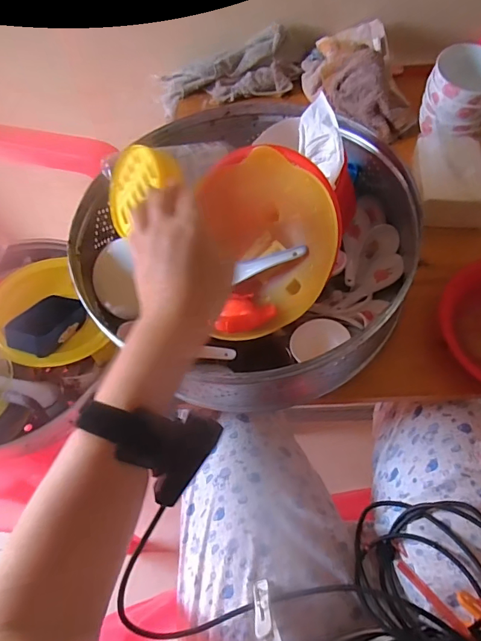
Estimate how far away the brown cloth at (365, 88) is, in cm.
73.2
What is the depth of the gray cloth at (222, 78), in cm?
80.1
